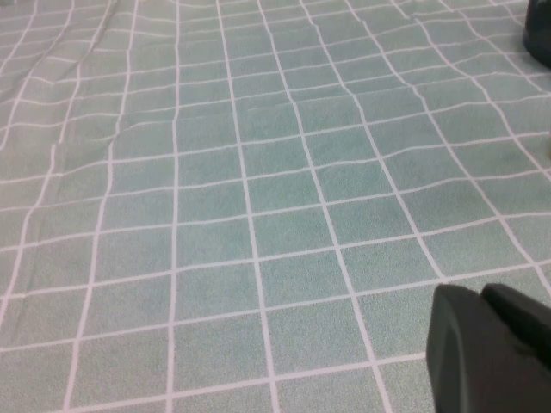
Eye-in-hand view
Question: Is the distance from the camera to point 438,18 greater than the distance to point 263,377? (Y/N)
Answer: Y

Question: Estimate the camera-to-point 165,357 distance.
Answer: The camera is 10.0 in from point 165,357.

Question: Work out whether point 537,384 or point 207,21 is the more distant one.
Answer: That would be point 207,21.

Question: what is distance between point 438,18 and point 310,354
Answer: About 16.1 in, straight-line.

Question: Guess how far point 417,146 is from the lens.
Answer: Maybe 14.3 in.

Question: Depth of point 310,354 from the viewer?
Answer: 9.8 in or so.

